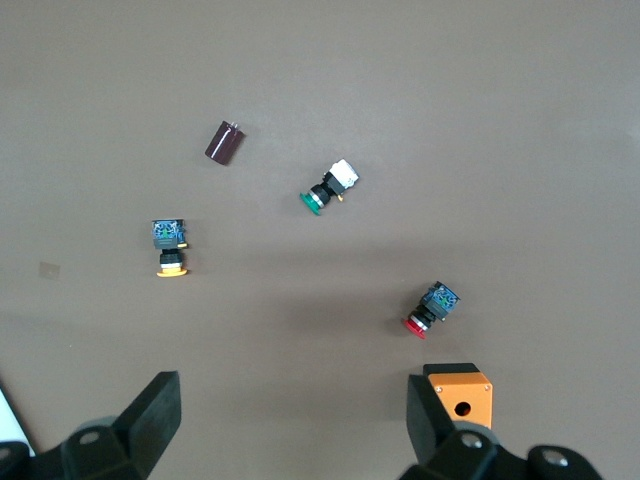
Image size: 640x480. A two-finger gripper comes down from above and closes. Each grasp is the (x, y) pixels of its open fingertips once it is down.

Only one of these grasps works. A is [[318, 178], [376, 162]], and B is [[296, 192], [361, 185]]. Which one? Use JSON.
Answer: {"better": "B", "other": "slips"}

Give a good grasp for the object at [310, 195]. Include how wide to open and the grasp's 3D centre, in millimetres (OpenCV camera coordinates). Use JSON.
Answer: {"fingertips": [[316, 172], [345, 204]], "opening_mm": 59, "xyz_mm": [12, -72, 530]}

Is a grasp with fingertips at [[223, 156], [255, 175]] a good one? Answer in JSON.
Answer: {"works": false, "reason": "finger_hits_object"}

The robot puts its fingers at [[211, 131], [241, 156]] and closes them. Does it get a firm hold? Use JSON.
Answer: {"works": true}

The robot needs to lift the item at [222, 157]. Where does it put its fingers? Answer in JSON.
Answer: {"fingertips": [[210, 134], [242, 154]]}

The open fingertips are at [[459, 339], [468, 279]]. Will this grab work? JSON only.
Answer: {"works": false, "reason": "misses"}

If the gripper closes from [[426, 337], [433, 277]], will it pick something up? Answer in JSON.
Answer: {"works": true}

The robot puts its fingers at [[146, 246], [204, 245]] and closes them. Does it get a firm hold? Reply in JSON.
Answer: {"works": true}

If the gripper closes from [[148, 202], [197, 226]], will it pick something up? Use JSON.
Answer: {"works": false, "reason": "slips"}

